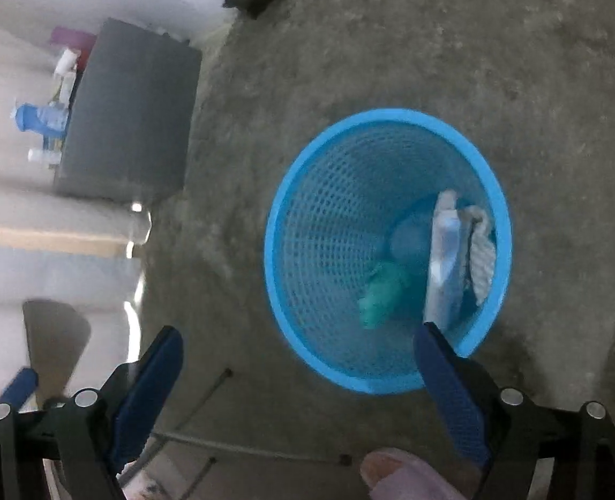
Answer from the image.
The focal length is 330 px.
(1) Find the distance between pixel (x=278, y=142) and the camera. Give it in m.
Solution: It's roughly 0.696m from the lens.
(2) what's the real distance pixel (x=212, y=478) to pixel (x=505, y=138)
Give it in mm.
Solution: The distance is about 1128mm.
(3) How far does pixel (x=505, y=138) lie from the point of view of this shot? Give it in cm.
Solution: Roughly 39.0cm from the viewpoint.
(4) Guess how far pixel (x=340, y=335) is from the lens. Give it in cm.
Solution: That's 34.4cm.
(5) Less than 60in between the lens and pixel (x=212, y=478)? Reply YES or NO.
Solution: YES
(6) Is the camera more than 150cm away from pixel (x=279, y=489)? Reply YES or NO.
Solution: NO
